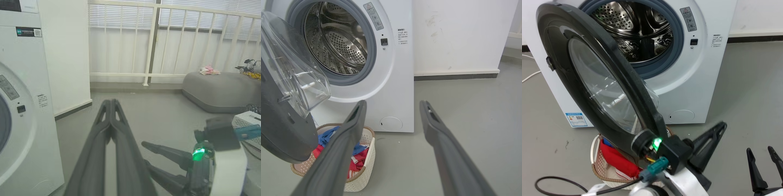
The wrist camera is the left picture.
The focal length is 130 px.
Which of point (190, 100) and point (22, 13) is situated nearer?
point (22, 13)

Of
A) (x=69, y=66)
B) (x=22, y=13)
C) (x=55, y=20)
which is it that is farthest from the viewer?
(x=69, y=66)

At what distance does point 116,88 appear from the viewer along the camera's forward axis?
1.859m

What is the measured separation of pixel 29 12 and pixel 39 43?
0.085 meters

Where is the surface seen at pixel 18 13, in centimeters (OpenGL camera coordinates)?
(-29.6, 22.6, -30.8)

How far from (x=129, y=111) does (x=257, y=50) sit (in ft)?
6.739

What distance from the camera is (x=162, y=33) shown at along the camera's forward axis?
5.840 ft

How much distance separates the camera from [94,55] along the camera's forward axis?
1.831 meters

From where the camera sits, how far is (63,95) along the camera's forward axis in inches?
43.84

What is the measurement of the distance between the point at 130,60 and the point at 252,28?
1664 millimetres

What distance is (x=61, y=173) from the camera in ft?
1.950

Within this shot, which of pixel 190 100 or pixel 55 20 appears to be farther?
pixel 190 100

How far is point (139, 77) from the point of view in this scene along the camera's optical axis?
6.742 feet

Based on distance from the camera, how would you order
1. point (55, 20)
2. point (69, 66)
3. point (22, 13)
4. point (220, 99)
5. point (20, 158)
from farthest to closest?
point (220, 99), point (69, 66), point (55, 20), point (20, 158), point (22, 13)

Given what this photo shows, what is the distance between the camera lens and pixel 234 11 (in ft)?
5.608

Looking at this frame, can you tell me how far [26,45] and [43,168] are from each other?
0.466 metres

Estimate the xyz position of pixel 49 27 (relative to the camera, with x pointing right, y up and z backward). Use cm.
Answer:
(-57.5, 49.8, -87.0)

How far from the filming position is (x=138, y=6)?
1.598m

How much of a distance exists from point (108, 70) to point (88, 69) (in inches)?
28.51

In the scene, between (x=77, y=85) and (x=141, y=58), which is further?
(x=141, y=58)

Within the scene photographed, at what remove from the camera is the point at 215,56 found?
76.96 inches

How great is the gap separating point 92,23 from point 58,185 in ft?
5.661

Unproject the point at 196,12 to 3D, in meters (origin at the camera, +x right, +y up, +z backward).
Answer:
(0.816, 1.063, -1.682)
